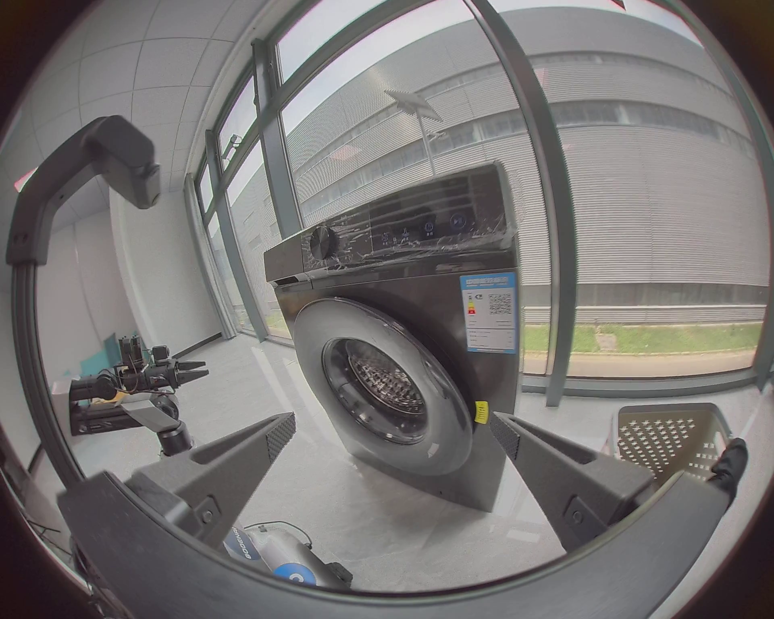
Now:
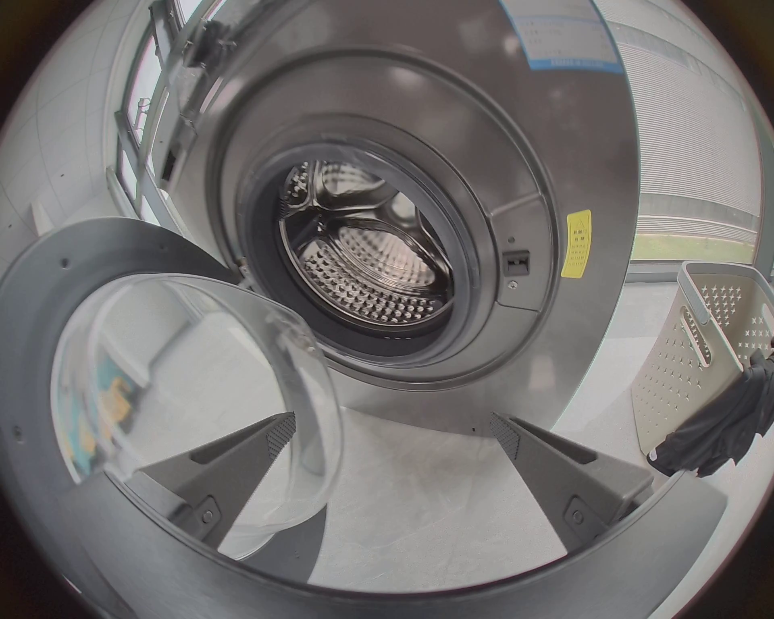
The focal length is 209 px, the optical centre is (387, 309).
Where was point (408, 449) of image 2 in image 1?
[392, 497]
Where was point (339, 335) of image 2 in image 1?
[366, 409]
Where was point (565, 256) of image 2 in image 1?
[478, 413]
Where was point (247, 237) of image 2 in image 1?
[330, 347]
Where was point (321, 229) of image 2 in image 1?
hidden
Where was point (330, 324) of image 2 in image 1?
[362, 400]
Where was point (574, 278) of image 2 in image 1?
[483, 422]
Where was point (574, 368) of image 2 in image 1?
[495, 464]
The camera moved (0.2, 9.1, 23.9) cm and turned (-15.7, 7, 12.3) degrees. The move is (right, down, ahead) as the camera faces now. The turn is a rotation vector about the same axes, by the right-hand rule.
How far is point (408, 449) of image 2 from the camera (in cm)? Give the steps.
Same point in image 1: (392, 497)
Lens distortion: too large to triangulate
Estimated depth ≈ 48.1 cm
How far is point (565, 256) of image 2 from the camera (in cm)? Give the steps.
Same point in image 1: (478, 413)
Lens distortion: too large to triangulate
Estimated depth ≈ 12.7 cm
